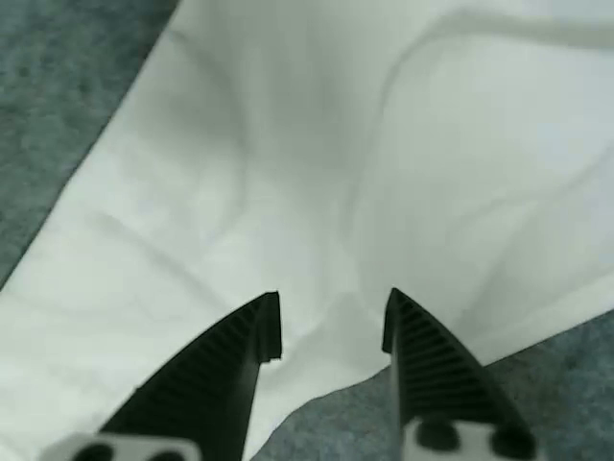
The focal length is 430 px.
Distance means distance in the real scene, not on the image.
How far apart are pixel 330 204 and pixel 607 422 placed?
0.164 m

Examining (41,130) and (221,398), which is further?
(41,130)

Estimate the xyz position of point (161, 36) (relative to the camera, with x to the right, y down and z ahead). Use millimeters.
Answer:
(-53, -72, 160)

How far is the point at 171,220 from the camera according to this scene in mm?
182

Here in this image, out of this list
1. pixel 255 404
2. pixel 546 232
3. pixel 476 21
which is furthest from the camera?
pixel 255 404

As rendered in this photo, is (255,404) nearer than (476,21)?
No

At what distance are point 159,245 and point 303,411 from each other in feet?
0.337

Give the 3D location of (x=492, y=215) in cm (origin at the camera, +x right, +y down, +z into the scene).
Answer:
(7.4, -0.6, 17.3)

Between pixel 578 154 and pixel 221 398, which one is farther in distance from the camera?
pixel 578 154

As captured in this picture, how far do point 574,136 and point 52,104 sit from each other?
0.656 feet

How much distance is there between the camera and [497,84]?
0.158 m

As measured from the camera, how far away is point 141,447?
7.2cm

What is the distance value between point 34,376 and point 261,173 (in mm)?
152

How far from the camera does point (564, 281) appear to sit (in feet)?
0.588

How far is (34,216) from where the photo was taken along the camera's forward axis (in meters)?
0.185

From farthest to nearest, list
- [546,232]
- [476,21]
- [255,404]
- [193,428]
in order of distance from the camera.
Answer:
[255,404] > [546,232] > [476,21] > [193,428]

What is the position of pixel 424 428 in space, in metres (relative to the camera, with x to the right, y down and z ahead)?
(0.021, 0.034, 0.075)

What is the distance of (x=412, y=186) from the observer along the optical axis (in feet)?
0.562

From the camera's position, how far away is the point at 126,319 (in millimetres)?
197

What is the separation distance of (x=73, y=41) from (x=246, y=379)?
0.465 ft

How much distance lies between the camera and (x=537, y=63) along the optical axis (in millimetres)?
155

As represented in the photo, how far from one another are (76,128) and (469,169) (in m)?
0.155

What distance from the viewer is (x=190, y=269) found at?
18.8cm
